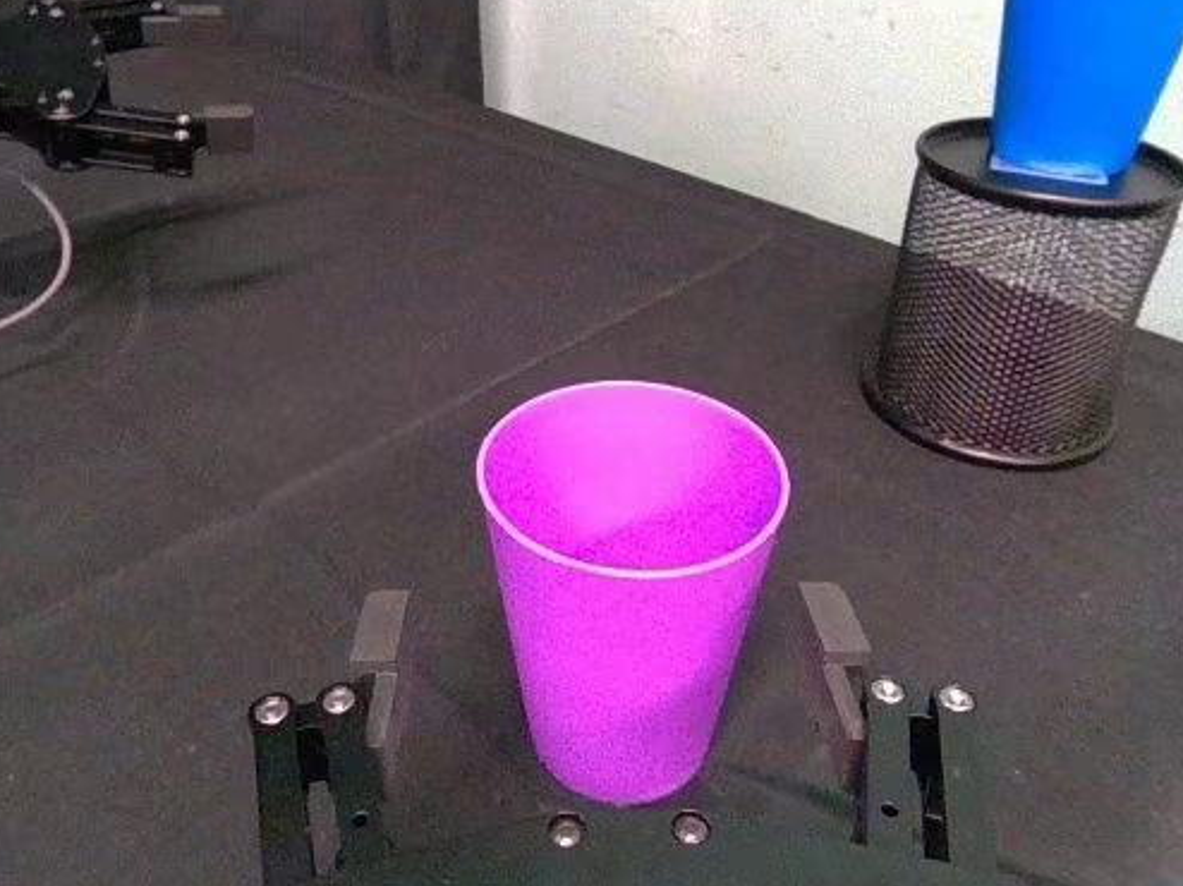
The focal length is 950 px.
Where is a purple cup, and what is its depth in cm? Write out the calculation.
Location: (635, 494)
Edge pixels: (613, 382), (694, 772)
Size in the image = √((694 - 613)² + (772 - 382)²) = 398 px
Physical size ≈ 9.1 cm
Distance = focal length · physical size / size in the image = 950 · 9.1 / 398 = 21.7 cm
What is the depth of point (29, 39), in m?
0.369
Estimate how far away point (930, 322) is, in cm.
32.2
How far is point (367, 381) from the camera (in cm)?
37.1
